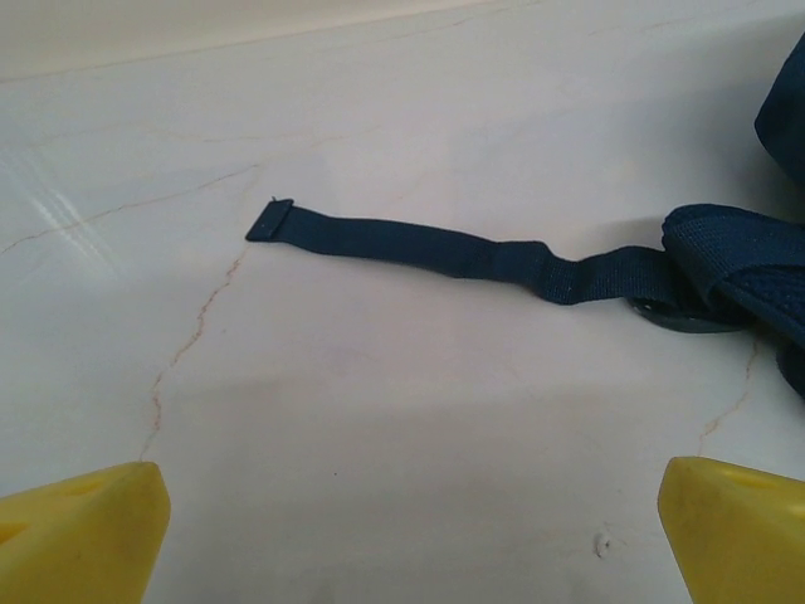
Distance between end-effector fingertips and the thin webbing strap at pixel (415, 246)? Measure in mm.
128 mm
